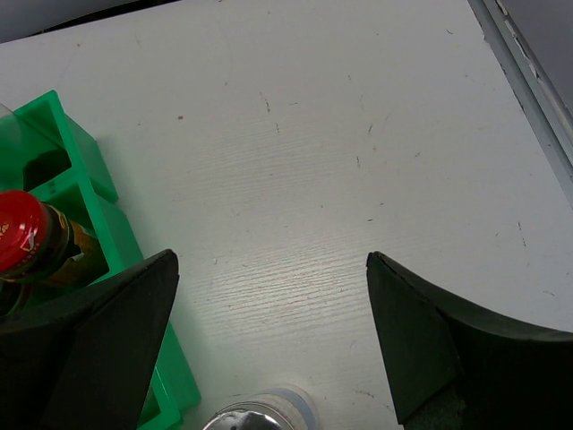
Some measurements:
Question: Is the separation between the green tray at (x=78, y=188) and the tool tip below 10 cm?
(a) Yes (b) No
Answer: b

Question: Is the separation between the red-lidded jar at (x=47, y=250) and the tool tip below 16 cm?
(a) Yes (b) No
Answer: b

